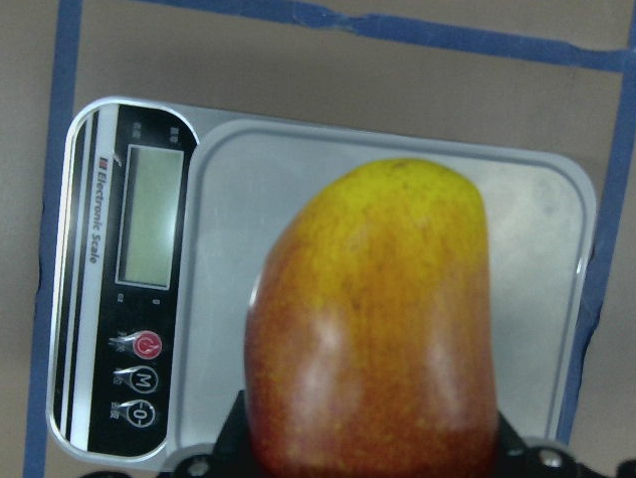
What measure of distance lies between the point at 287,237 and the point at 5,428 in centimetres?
17.7

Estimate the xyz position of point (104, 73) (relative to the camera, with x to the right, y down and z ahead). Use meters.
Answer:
(-0.090, -0.070, 0.198)

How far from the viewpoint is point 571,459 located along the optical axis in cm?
10.5

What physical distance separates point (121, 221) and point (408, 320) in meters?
0.119

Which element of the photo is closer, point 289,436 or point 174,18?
point 289,436

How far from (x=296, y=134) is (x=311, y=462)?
0.343ft

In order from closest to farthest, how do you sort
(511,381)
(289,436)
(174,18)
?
(289,436) → (511,381) → (174,18)

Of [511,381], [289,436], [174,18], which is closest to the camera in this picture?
[289,436]

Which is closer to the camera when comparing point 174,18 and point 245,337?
point 245,337

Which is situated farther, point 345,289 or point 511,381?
point 511,381

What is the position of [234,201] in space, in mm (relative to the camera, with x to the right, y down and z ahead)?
(-30, -13, 167)

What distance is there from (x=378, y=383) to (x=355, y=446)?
0.017m

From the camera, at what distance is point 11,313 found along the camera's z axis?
8.21 inches

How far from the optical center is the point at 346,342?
0.413 ft

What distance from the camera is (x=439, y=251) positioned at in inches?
5.30

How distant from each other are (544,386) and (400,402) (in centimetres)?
8.2

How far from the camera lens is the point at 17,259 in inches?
8.10

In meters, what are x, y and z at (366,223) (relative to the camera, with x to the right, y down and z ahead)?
(0.014, -0.004, 0.131)

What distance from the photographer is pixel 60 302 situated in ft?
0.611

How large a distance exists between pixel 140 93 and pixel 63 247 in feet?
0.233

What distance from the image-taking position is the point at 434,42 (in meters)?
0.197

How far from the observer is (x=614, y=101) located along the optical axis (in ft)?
0.656

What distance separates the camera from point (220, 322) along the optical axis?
6.81 inches
